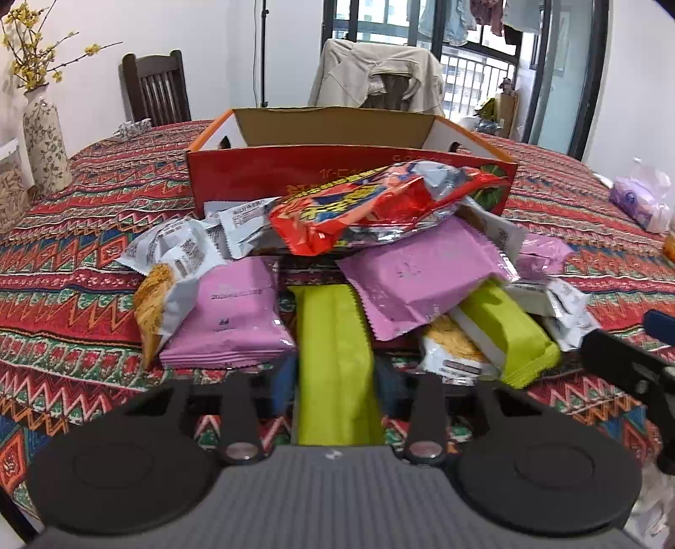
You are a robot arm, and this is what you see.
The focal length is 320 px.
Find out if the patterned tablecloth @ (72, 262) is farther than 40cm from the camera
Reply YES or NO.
NO
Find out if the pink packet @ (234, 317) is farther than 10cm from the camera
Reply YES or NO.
YES
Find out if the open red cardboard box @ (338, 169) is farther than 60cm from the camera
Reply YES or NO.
NO
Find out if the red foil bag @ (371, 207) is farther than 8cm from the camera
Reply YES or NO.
YES
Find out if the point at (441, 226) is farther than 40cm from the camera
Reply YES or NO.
NO
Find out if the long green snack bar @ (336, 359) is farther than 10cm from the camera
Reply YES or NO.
YES
